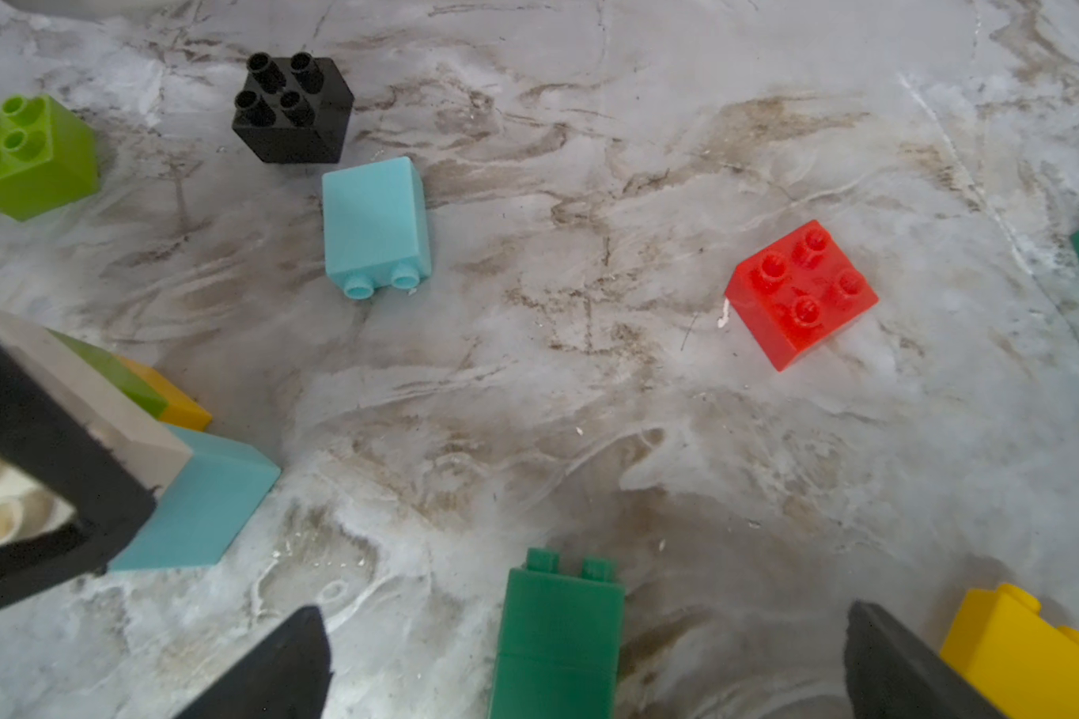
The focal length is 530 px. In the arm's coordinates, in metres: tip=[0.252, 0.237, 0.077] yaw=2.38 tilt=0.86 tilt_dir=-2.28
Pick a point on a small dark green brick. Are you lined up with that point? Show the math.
Small dark green brick: at (556, 664)
Going straight down, the gripper lands at: (603, 615)
Offset right in the image ~ -0.012 m
Offset up in the image ~ -0.012 m
Image right, in the arm's axes = (cos(yaw), sin(yaw)) = (cos(2.38), sin(2.38)) = (-0.724, 0.690)
Image up, in the arm's axes = (-sin(yaw), cos(yaw)) = (-0.690, -0.724)
Move = offset right * image right + offset up * image up = -0.012 * (-0.724, 0.690) + (-0.012) * (-0.690, -0.724) = (0.017, 0.000) m
Goal = tip + move = (0.252, 0.237) + (0.017, 0.000) = (0.269, 0.237) m
Length of the move = sqrt(0.017**2 + 0.000**2) = 0.017 m
Lined up (within 0.02 m)? 0.017 < 0.02, so yes
